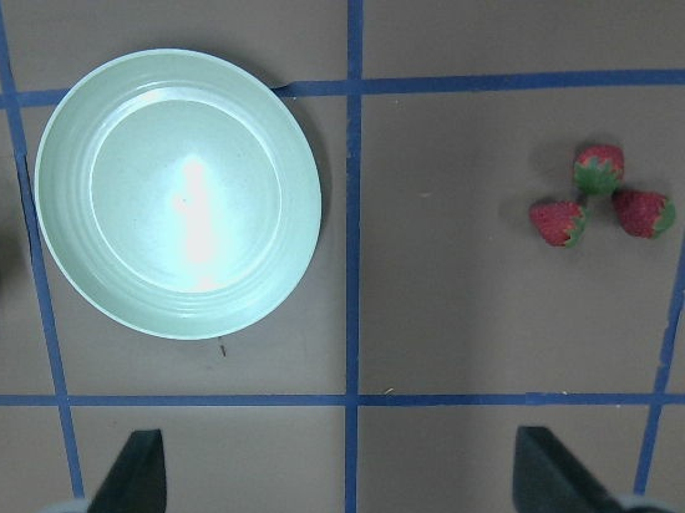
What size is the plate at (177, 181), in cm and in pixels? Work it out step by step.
Real span ≈ 19.5 cm
Edge pixels: (178, 50), (178, 338)
Apparent span = 338 − 50 = 288 px
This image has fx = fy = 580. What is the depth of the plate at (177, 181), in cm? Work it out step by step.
Depth = focal length × real span ÷ apparent span = 580 × 19.5 ÷ 288 = 39.3 cm
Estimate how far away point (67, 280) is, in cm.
44.6
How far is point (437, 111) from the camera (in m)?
0.392
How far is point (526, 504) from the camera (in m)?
0.136
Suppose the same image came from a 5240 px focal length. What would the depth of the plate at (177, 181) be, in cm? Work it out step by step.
Depth = focal length × real span ÷ apparent span = 5240 × 19.5 ÷ 288 = 354.8 cm
